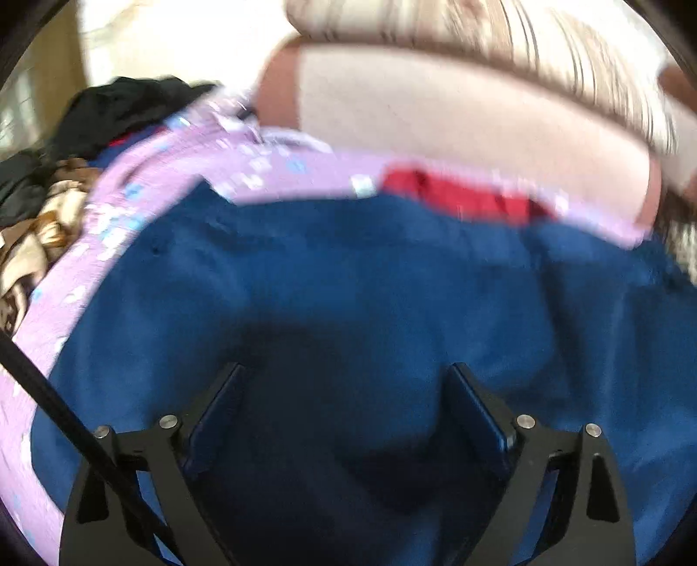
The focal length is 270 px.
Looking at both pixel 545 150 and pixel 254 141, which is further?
pixel 254 141

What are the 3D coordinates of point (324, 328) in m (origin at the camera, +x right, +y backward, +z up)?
(-0.010, -0.126, -0.018)

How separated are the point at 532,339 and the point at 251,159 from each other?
36.6 centimetres

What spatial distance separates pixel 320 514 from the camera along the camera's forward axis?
0.254 feet

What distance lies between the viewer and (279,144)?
13.81 inches

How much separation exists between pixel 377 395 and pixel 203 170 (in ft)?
1.105

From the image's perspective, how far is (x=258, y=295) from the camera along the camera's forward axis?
140 millimetres

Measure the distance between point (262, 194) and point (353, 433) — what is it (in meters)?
0.235

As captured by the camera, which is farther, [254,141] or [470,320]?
[254,141]

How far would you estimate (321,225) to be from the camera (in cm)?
17.6

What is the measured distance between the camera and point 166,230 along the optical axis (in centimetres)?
17.2

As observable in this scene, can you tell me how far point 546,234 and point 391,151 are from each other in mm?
251

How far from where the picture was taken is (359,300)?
0.439 ft

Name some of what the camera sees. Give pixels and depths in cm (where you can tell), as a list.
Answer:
- padded beige backrest (436, 109): 28.5 cm
- brown patterned cloth (39, 235)
- red garment (458, 200): 20.9 cm
- purple flowered bedspread (144, 205): 24.6 cm
- large dark blue garment (349, 279): 14.3 cm

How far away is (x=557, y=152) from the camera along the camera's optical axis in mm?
263

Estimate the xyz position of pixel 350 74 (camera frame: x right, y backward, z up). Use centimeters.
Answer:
(0.5, -27.9, 29.7)

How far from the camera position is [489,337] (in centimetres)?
11.8

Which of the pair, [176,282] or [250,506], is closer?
[250,506]
